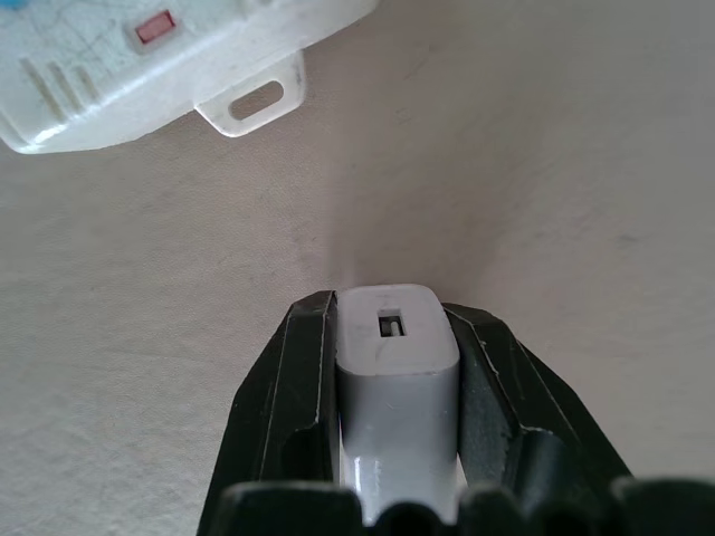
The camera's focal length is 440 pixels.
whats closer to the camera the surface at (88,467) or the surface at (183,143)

the surface at (183,143)

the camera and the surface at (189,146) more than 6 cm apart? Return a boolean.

true

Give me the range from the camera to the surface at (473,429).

7.3 cm

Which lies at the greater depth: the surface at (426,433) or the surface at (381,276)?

the surface at (381,276)

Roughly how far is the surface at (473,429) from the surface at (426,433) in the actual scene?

0.9 cm

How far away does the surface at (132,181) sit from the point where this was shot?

9.7 cm

